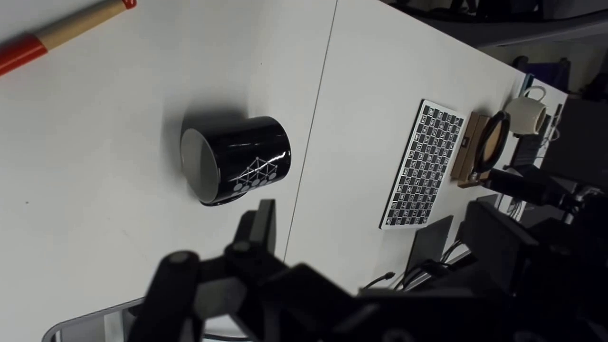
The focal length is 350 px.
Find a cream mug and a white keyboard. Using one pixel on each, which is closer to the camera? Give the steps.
Cream mug: pixel (525, 114), depth ≈ 103.7 cm
White keyboard: pixel (422, 166), depth ≈ 80.5 cm
Comparison: 80.5 < 103.7
Closer to the camera: white keyboard
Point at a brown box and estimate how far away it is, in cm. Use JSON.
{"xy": [468, 147], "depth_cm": 91.8}
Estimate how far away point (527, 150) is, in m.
1.477
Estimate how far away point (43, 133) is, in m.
0.296
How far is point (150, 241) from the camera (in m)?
0.396
